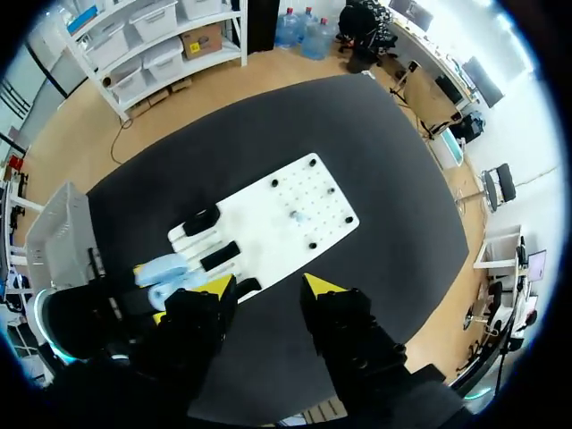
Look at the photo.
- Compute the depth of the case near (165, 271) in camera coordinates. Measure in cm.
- About 11.6 centimeters
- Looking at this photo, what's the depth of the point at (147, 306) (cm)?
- About 25.2 centimeters
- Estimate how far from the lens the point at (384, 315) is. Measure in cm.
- About 29.0 centimeters
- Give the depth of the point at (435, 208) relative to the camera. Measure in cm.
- About 35.3 centimeters
